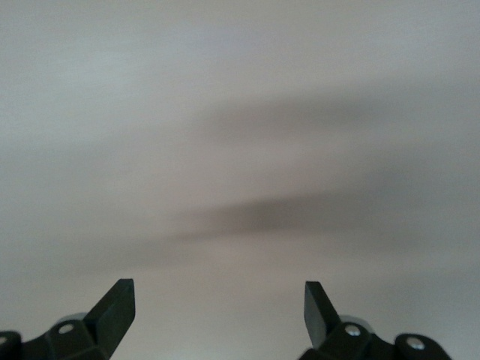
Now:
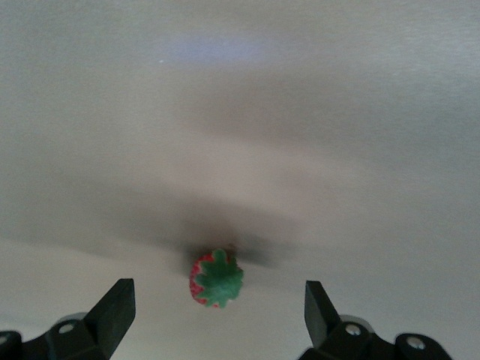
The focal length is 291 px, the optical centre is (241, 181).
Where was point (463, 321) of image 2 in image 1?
out of view
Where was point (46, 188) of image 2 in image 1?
[464, 170]
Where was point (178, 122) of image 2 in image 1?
out of view
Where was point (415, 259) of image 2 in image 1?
out of view
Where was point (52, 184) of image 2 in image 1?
[469, 165]
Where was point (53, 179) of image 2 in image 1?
[470, 161]
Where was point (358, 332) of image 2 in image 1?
on the gripper
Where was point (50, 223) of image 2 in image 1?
[463, 197]
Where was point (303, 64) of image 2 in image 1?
out of view
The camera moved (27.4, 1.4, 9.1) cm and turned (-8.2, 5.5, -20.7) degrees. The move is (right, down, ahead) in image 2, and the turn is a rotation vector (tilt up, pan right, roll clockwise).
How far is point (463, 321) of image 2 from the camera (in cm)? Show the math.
In image 1: out of view, so can't triangulate
Estimated depth ≈ 19.6 cm
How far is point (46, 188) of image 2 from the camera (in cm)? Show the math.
In image 1: (464, 170)
Lens distortion: small
With the camera's turn undone = (464, 170) rotated by (8.2, -5.5, 20.7) degrees = (420, 201)
Disparity in x = 420 - 46 = 374 px
Pixels from centre = 420 - 241 = 179 px
Depth = (focal length * move right - pixels from centre * move ahead) / disparity = (291 * 27.4 - 179 * 9.1) / 374 = (7973.4 - 1628.9) / 374 = 6344.5 / 374 = 17.0 cm
